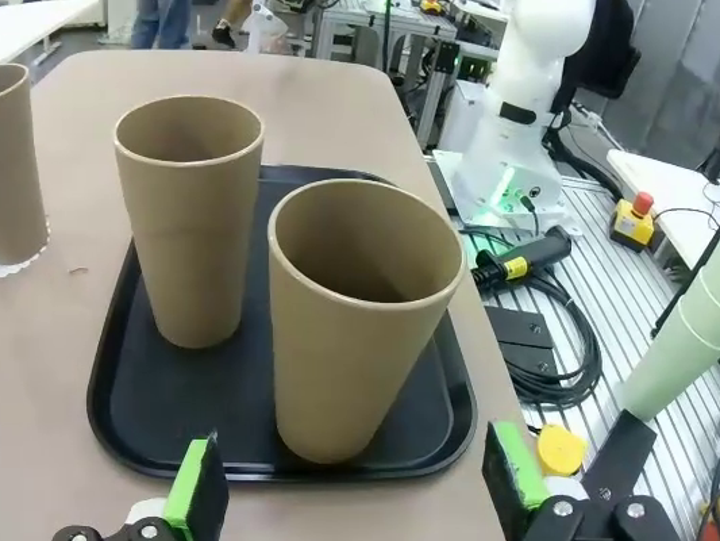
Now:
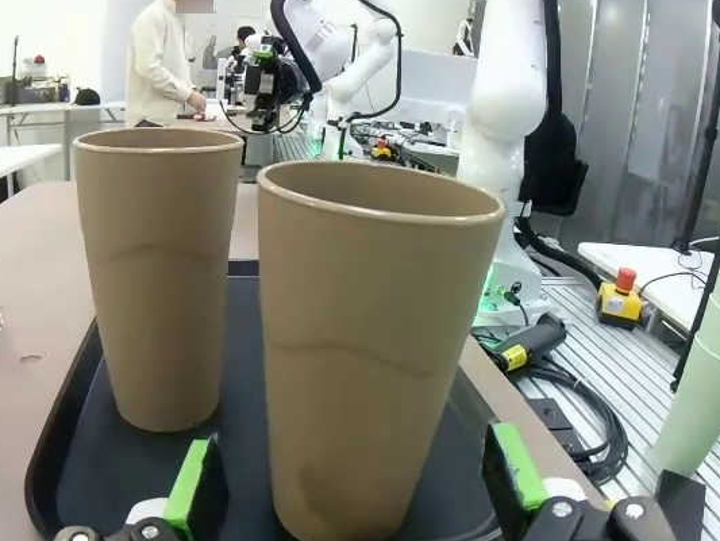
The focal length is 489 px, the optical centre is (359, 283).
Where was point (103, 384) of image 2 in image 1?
[144, 300]
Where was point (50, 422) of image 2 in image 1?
[102, 346]
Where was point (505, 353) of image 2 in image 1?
[507, 264]
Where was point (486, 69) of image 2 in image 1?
out of view
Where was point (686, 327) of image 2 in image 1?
[689, 267]
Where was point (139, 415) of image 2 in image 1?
[175, 336]
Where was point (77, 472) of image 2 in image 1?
[125, 386]
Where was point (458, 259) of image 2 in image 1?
[412, 323]
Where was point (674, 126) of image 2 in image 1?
out of view
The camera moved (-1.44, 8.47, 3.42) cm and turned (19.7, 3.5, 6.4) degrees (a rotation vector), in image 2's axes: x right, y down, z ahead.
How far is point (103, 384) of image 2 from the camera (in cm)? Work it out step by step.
Match in image 1: (144, 300)
Lens distortion: too large to triangulate
Depth by eye ≈ 28.2 cm
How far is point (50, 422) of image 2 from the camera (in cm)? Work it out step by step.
Match in image 1: (102, 346)
Lens distortion: too large to triangulate
Depth by eye ≈ 22.2 cm
